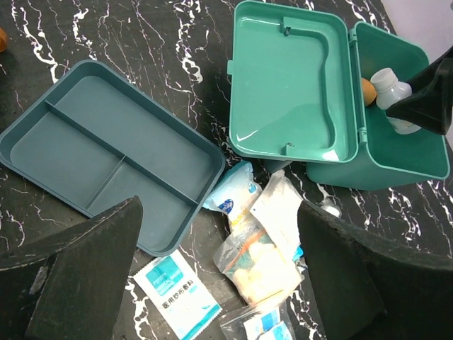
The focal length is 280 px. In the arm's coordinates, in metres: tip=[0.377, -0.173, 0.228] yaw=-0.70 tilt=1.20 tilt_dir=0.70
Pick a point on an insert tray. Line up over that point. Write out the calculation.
Insert tray: pixel (106, 152)
Going straight down, the gripper lands at: (151, 233)
Offset right in the image ≈ -0.061 m
Offset up in the image ≈ 0.093 m
Image right, in the arm's axes = (cos(yaw), sin(yaw)) = (cos(-0.70), sin(-0.70)) = (0.765, -0.644)
Image up, in the arm's axes = (-sin(yaw), cos(yaw)) = (0.644, 0.765)
Move = offset right × image right + offset up × image up = -0.061 × (0.765, -0.644) + 0.093 × (0.644, 0.765) = (0.013, 0.110) m
New position = tip + move = (0.377, -0.173) + (0.013, 0.110) = (0.390, -0.063) m
Distance to move = √(0.013² + 0.110²) = 0.111 m
Lined up already (within 0.02 m)? 0.111 ≥ 0.02, so no
